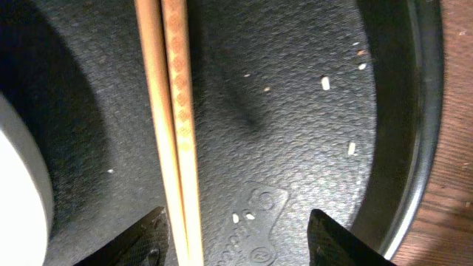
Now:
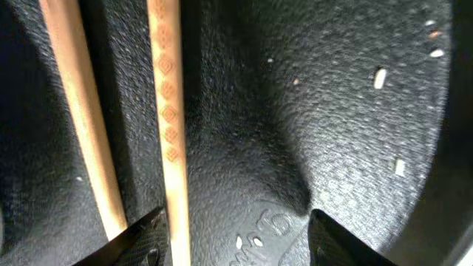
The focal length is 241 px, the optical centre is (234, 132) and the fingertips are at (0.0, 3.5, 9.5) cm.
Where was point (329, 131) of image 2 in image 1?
[295, 123]
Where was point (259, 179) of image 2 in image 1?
[247, 164]
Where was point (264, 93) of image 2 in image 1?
[245, 98]
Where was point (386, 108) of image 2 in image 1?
[334, 104]
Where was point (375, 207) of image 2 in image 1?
[339, 182]
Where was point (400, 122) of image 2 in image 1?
[345, 114]
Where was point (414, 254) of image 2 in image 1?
[372, 218]
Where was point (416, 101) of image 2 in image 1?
[354, 98]
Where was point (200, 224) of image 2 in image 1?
[204, 204]
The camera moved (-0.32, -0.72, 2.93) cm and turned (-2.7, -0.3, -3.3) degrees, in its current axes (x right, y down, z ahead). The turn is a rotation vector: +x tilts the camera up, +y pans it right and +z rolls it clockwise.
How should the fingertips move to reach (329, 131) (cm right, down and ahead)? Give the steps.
Same point in image 1: (295, 123)
Lens distortion: small
Without the rotation = (295, 123) rotated by (2.7, 0.3, 3.3) degrees = (297, 115)
Parallax in x = 297 − 329 = -32 px
Pixels from centre = 297 − 234 = 63 px
Depth = (focal length × move right − pixels from centre × move ahead) / parallax = (241 × (-0.32) − 63 × 2.93) / (-32) = (-77.12 − 184.59) / (-32) = -261.71 / (-32) = 8.2 cm
Right of the camera = (x − centre x) × depth / focal length = (329 − 234) × 8.2 / 241 = 3.2 cm
Down from the camera = (y − centre y) × depth / focal length = (131 − 132) × 8.2 / 241 = 0.0 cm
From the fingertips = (right, down, depth) − fingertips = (3.2, 0.0, 8.2) − (0.0, 3.5, 9.5) = (3.2, -3.5, -1.3) cm
Would closing now pinch that exact spot? no
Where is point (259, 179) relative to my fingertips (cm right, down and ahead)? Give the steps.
Same point in image 1: (247, 164)
Lens distortion: small
Without the rotation = (247, 164) rotated by (2.7, 0.3, 3.3) degrees = (247, 153)
Parallax in y = 153 − 179 = -26 px
Pixels from centre = 153 − 132 = 21 px
Depth = (focal length × move down − pixels from centre × move ahead) / parallax = (241 × (-0.72) − 21 × 2.93) / (-26) = (-173.52 − 61.53) / (-26) = -235.05 / (-26) = 9.0 cm
Right of the camera = (x − centre x) × depth / focal length = (259 − 234) × 9.0 / 241 = 0.9 cm
Down from the camera = (y − centre y) × depth / focal length = (179 − 132) × 9.0 / 241 = 1.8 cm
From the fingertips = (right, down, depth) − fingertips = (0.9, 1.8, 9.0) − (0.0, 3.5, 9.5) = (0.9, -1.7, -0.5) cm
Would closing now pinch that exact spot? maybe
